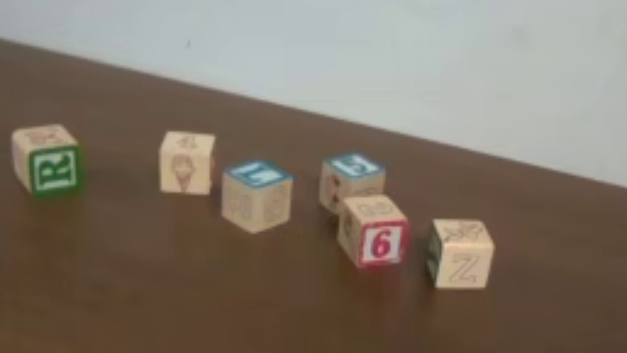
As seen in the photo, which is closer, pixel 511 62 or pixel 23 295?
pixel 23 295

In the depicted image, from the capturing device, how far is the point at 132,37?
2.301 feet

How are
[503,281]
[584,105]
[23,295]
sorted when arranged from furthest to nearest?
[584,105] > [503,281] > [23,295]

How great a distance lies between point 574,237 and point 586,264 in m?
0.036

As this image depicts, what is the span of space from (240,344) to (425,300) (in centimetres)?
10.8

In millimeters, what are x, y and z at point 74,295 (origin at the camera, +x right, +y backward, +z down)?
(-118, -418, 61)

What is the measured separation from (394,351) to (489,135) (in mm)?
275

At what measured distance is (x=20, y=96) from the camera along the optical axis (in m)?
0.640

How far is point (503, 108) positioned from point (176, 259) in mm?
288

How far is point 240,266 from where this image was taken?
453 mm

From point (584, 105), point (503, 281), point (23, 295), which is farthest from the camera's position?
point (584, 105)

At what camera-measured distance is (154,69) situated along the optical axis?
0.707 metres

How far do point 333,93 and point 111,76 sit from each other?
188mm

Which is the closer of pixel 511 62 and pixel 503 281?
pixel 503 281

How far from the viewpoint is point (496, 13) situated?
580 millimetres

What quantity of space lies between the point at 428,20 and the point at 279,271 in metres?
0.252

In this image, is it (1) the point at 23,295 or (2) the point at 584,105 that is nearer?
(1) the point at 23,295

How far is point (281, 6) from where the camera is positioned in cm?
64.1

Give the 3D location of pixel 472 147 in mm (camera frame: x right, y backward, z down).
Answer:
(129, -630, -24)

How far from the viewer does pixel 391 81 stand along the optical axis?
2.074ft

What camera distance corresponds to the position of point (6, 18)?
0.738 m

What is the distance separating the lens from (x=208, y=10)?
66.5 centimetres

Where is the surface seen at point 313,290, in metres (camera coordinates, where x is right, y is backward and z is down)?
(0.001, -0.438, 0.063)
